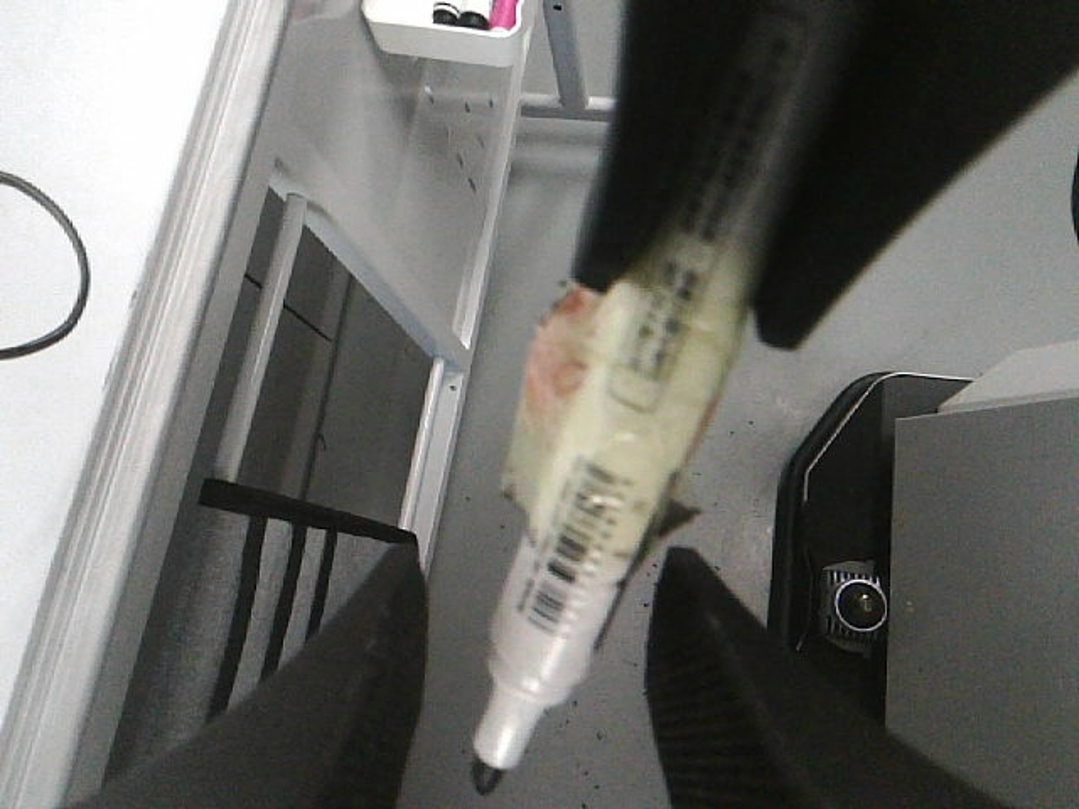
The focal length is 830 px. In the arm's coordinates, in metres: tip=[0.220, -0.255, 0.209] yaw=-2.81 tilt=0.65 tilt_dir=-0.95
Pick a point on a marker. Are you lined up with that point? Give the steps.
Marker: at (592, 506)
Going straight down, the gripper lands at: (537, 607)
Gap right in the picture ≈ 0.012 m
Gap up in the picture ≈ 0.012 m
Picture right, in the arm's axes = (cos(yaw), sin(yaw)) = (cos(-2.81), sin(-2.81)) = (-0.946, -0.326)
Picture up, in the arm's axes = (-sin(yaw), cos(yaw)) = (0.326, -0.946)
Move = gap right × picture right + gap up × picture up = 0.012 × (-0.946, -0.326) + 0.012 × (0.326, -0.946) = (-0.007, -0.015) m
New position = tip + move = (0.220, -0.255) + (-0.007, -0.015) = (0.213, -0.270) m
Distance to move = √((-0.007)² + (-0.015)²) = 0.017 m
Lined up (within 0.02 m)? 0.017 < 0.02, so yes
